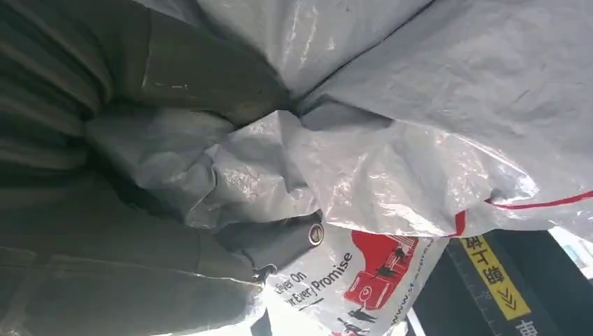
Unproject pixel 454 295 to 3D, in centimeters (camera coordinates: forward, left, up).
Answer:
(28.4, -15.0, -11.8)

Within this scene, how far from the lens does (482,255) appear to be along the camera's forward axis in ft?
0.985

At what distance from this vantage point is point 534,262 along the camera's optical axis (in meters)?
0.294

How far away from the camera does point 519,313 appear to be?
273 mm

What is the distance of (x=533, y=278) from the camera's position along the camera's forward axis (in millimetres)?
287

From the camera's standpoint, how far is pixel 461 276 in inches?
11.49

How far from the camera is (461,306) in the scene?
10.98 inches

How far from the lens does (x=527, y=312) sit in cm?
27.3

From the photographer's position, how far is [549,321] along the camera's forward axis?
268 mm

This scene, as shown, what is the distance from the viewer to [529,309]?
0.274 metres
